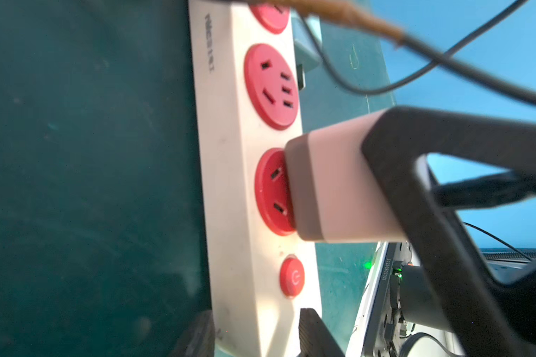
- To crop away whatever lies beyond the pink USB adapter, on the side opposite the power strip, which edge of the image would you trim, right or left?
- Right.
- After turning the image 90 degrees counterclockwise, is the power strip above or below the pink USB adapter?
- Below.
